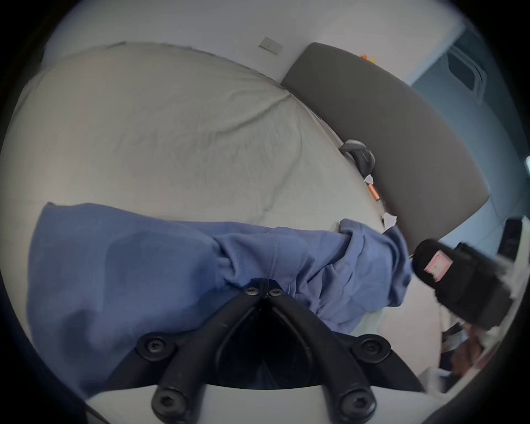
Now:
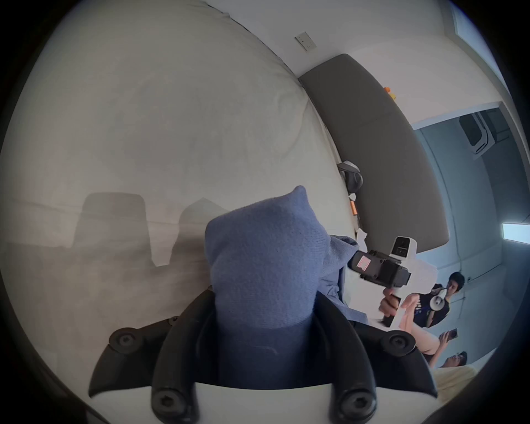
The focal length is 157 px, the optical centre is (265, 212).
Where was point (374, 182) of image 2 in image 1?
[388, 156]
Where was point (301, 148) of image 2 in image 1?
[263, 125]
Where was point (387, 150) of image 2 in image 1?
[389, 115]
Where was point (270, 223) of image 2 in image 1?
moved
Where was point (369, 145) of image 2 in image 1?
[369, 118]
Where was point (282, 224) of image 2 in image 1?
moved
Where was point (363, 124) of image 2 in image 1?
[355, 99]
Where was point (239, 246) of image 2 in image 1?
moved
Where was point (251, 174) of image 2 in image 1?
[152, 148]
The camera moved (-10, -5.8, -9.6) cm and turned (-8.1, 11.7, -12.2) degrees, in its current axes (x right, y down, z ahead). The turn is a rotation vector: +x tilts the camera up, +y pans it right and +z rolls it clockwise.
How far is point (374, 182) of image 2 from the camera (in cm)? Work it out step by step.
In image 1: (388, 156)
Lens distortion: too large to triangulate
Depth ≈ 67.7 cm
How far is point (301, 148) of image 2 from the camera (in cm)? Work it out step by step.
In image 1: (263, 125)
Lens distortion: too large to triangulate
Depth ≈ 34.4 cm
